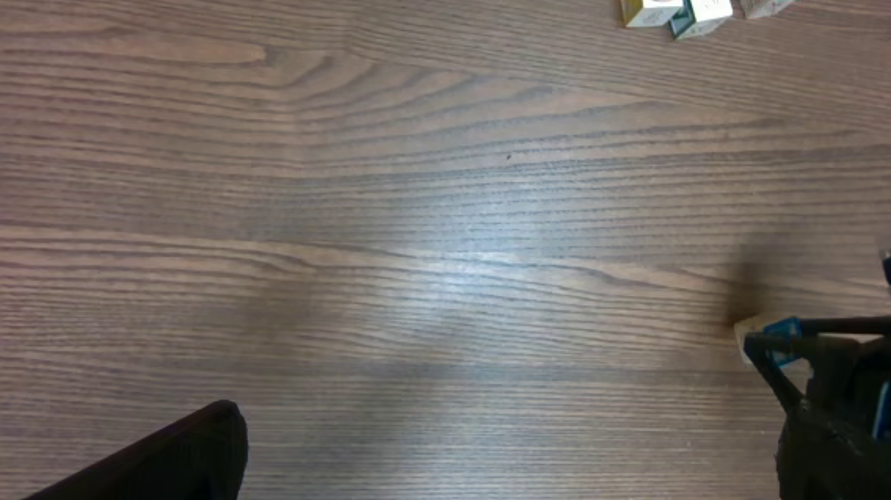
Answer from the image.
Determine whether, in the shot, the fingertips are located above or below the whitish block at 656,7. Below.
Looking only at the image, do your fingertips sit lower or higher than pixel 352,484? Higher.
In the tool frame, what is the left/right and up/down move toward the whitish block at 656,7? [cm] 10.3 centimetres to the right, 7.0 centimetres up.
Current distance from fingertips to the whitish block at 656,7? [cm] 33.3 centimetres.
